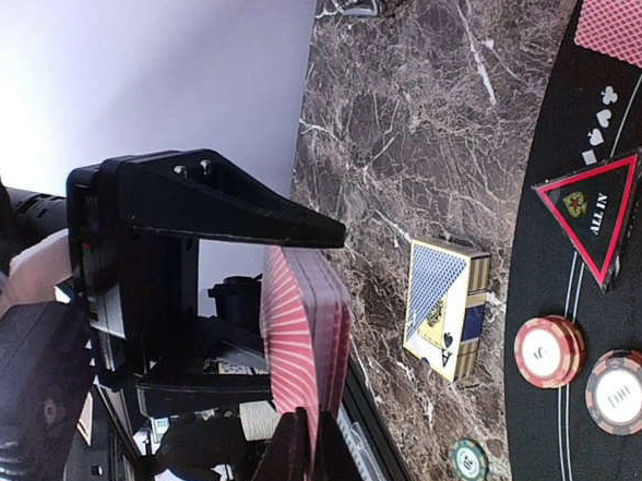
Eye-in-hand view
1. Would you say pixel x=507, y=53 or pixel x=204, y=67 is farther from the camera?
Pixel x=204, y=67
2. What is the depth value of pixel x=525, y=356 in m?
0.184 metres
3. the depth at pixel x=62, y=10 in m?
0.373 metres
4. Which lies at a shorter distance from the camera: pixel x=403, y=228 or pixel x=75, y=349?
Pixel x=75, y=349
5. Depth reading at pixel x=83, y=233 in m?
0.118 metres
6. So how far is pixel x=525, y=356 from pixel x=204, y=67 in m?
0.545 metres
